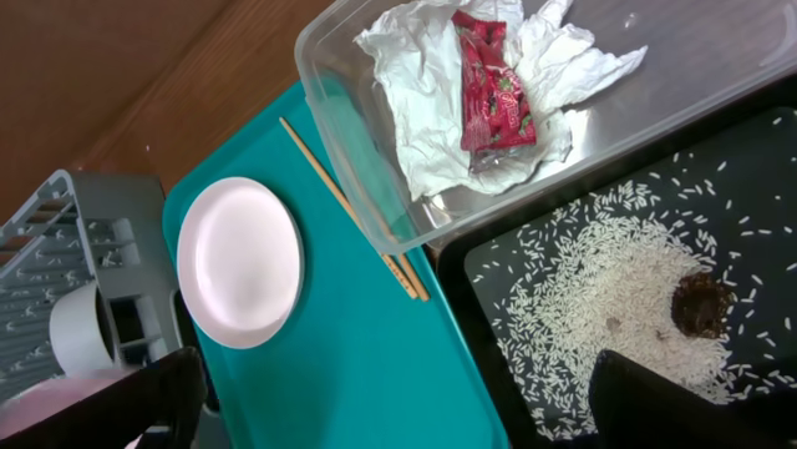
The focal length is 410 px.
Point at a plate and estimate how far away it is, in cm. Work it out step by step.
Position in the image: (239, 243)
Edges: (239, 177), (239, 348)
Apparent span = 348 − 177 = 171 px
Actual span ≈ 18.8 cm
Distance = focal length × actual span ÷ apparent span = 410 × 18.8 ÷ 171 = 45.1 cm
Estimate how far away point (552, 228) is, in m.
0.316
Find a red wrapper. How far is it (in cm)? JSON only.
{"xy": [496, 111], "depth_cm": 29.2}
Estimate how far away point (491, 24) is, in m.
0.314
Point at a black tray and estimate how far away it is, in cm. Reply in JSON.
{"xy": [767, 412], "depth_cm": 25.7}
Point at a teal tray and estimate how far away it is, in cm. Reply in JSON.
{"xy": [361, 379], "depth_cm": 39.1}
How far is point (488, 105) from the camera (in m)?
0.296
